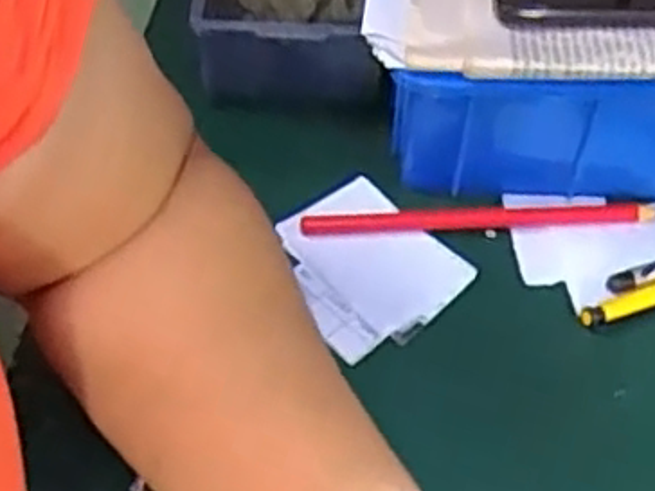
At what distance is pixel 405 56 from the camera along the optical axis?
427mm

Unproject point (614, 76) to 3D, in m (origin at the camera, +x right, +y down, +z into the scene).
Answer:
(0.115, -0.068, 0.413)

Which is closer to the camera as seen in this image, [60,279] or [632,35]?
[60,279]

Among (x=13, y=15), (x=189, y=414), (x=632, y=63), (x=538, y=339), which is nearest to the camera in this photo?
(x=13, y=15)

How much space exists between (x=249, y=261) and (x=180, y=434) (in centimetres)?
6.2

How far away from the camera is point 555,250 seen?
18.75 inches

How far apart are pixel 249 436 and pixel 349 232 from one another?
0.19 meters

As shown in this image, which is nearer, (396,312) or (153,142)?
(153,142)

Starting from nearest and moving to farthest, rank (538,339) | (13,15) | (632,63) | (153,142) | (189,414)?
(13,15), (189,414), (153,142), (632,63), (538,339)

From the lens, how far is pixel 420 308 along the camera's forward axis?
456 millimetres

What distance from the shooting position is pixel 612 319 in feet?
1.49

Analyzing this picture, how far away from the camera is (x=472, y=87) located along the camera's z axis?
0.43 m

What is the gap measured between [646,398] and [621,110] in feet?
0.45

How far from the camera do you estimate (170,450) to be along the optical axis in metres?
0.33

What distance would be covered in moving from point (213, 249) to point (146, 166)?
3.5cm

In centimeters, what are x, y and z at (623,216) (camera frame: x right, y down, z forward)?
(14.0, -1.4, 48.7)

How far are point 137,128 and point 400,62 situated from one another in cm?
13.0

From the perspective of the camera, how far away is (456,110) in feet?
1.54

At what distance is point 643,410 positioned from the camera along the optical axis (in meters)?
0.43

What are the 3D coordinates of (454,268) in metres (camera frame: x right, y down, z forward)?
(0.058, 0.011, 0.470)

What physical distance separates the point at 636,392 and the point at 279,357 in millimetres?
185

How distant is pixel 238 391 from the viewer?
31.4cm
